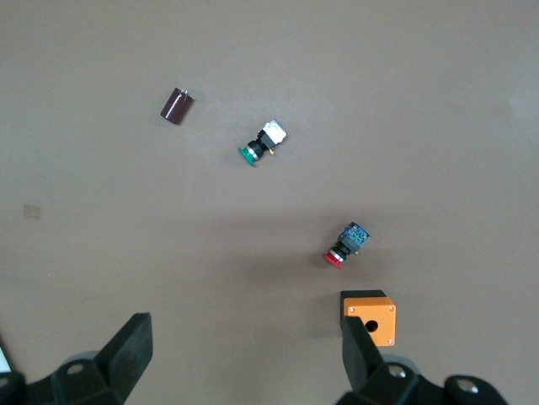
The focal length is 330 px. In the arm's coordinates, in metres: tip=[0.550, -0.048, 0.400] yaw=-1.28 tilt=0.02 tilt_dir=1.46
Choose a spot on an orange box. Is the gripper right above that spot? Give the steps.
Orange box: at (370, 316)
Where the gripper would land: (267, 212)
Gap right in the image ≈ 0.167 m
Gap up in the image ≈ -0.164 m
Image right, in the arm's axes = (cos(yaw), sin(yaw)) = (cos(-1.28), sin(-1.28)) = (0.287, -0.958)
Image up, in the arm's axes = (-sin(yaw), cos(yaw)) = (0.958, 0.287)
Move = gap right * image right + gap up * image up = 0.167 * (0.287, -0.958) + (-0.164) * (0.958, 0.287) = (-0.109, -0.207) m
New position = tip + move = (0.550, -0.048) + (-0.109, -0.207) = (0.441, -0.255) m
Distance to move = sqrt((-0.109)^2 + (-0.207)^2) = 0.234 m
Lined up (within 0.02 m)? 0.234 >= 0.02, so no
